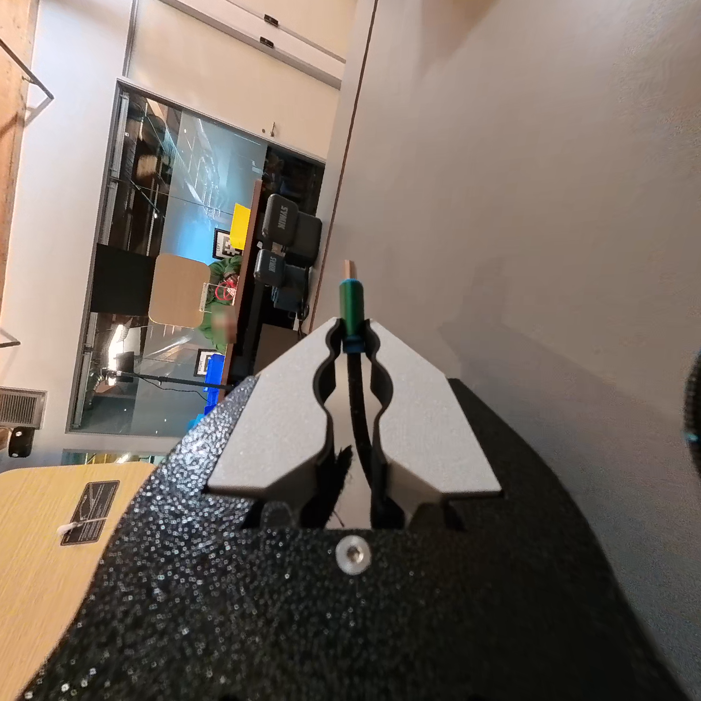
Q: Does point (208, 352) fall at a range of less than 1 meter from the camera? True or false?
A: False.
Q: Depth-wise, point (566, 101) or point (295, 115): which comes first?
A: point (566, 101)
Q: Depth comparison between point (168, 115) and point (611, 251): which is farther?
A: point (168, 115)
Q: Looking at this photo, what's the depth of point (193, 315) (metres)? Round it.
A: 1.5
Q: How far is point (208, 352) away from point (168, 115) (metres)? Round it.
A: 2.8
